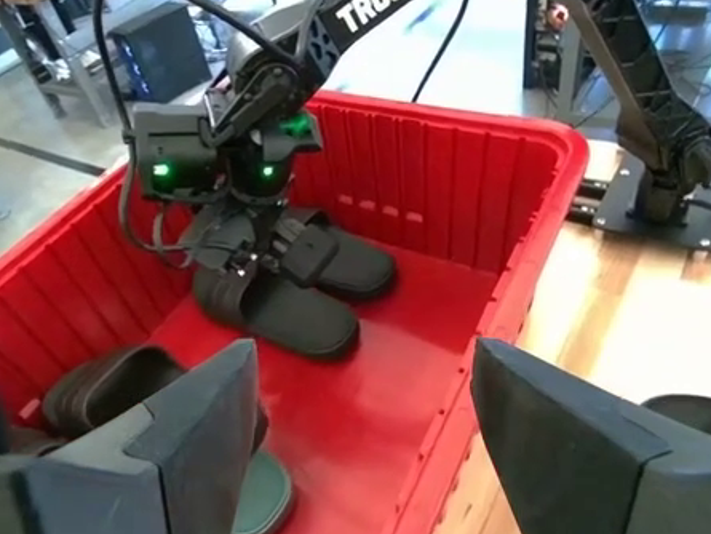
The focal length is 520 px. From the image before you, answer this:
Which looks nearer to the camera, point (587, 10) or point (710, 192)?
point (587, 10)

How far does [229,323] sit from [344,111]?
281 mm

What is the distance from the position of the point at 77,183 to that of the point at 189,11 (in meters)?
1.412

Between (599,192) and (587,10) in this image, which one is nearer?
(587,10)

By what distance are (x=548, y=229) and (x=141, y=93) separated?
351.2 centimetres

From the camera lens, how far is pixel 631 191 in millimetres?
681

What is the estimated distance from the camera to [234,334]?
2.045ft

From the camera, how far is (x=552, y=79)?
8.301 ft

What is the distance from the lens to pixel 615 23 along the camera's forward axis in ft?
1.474

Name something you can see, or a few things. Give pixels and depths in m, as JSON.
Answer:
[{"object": "greenish sole", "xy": [261, 494], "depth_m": 0.458}]

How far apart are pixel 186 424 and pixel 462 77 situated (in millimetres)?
3039

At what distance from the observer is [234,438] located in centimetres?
8.5

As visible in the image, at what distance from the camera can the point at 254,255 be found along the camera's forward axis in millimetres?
502

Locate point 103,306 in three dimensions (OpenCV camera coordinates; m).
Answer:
(-0.275, 0.043, 0.543)

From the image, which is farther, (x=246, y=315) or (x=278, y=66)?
(x=246, y=315)

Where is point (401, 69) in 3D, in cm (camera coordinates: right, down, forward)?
(26.6, -116.3, 308.4)

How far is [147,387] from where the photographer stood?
470 millimetres

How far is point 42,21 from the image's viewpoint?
2876 millimetres
